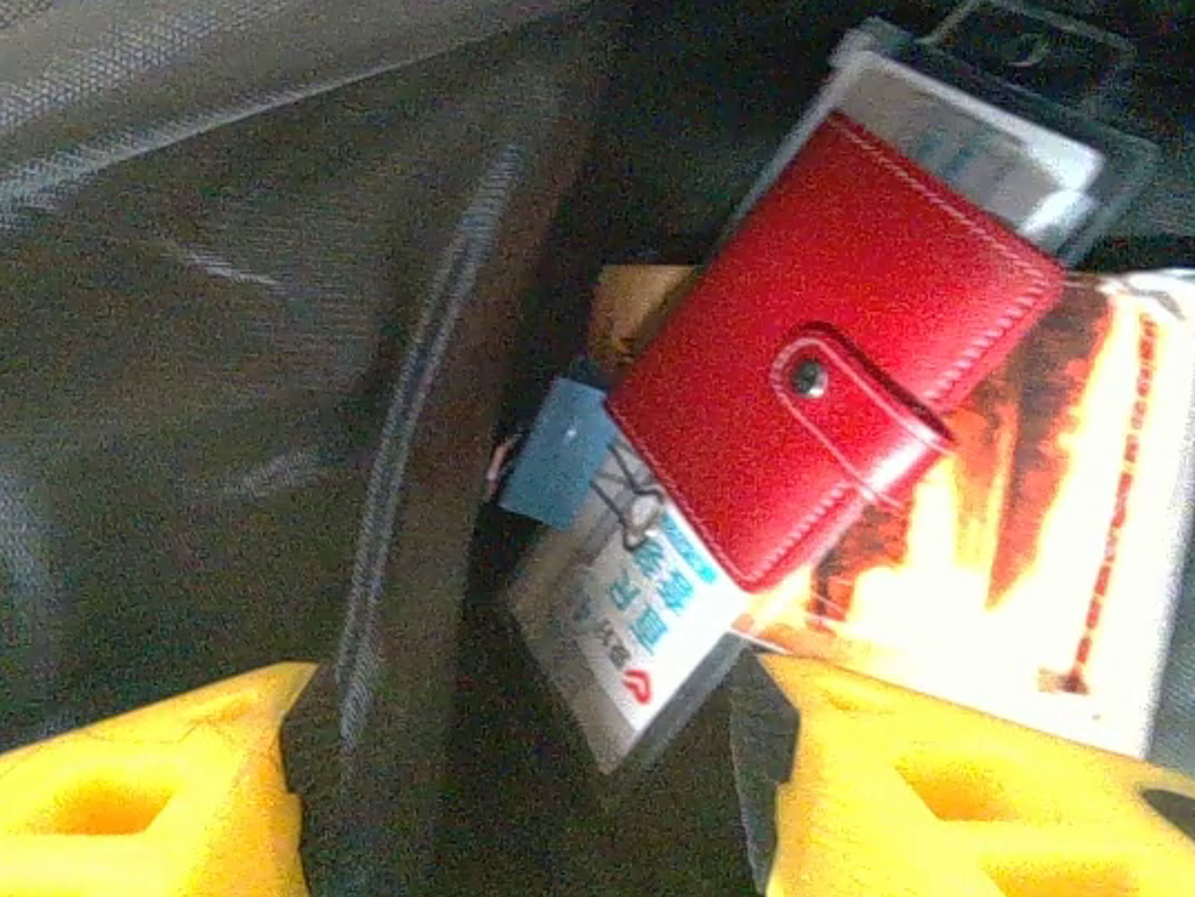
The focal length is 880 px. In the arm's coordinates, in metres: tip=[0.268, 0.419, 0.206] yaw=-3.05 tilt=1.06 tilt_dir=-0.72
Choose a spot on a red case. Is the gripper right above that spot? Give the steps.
Red case: pixel (864, 292)
Going straight down, the gripper lands at: (1094, 630)
Gap right in the image ≈ -0.030 m
Gap up in the image ≈ 0.078 m
Image right, in the arm's axes = (cos(yaw), sin(yaw)) = (cos(-3.05), sin(-3.05)) = (-0.996, -0.091)
Image up, in the arm's axes = (-sin(yaw), cos(yaw)) = (0.091, -0.996)
Move = gap right · image right + gap up · image up = -0.030 · (-0.996, -0.091) + 0.078 · (0.091, -0.996) = (0.037, -0.075) m
New position = tip + move = (0.268, 0.419) + (0.037, -0.075) = (0.305, 0.344) m
Distance to move = √(0.037² + (-0.075)²) = 0.084 m
Lined up (within 0.02 m)? 0.084 ≥ 0.02, so no
